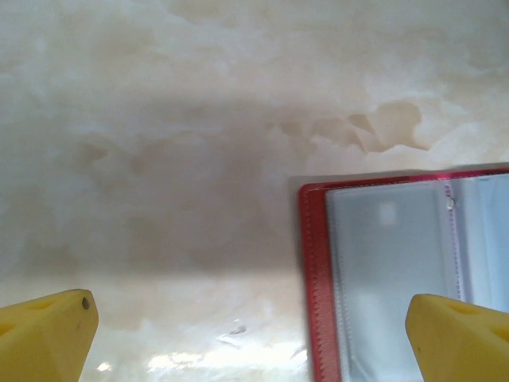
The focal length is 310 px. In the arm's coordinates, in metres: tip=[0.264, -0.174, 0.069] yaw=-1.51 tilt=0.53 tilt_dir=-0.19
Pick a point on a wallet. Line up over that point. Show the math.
Wallet: pixel (386, 240)
Going straight down, the gripper lands at: (233, 271)
Gap right in the image ≈ 0.078 m
Gap up in the image ≈ 0.015 m
Image right, in the arm's axes = (cos(yaw), sin(yaw)) = (cos(-1.51), sin(-1.51)) = (0.061, -0.998)
Image up, in the arm's axes = (-sin(yaw), cos(yaw)) = (0.998, 0.061)
Move = gap right × image right + gap up × image up = 0.078 × (0.061, -0.998) + 0.015 × (0.998, 0.061) = (0.020, -0.077) m
Target = tip + move = (0.264, -0.174) + (0.020, -0.077) = (0.284, -0.251) m
Length of the move = √(0.020² + (-0.077)²) = 0.080 m
Lined up before moving (within 0.02 m)? 0.080 ≥ 0.02, so no
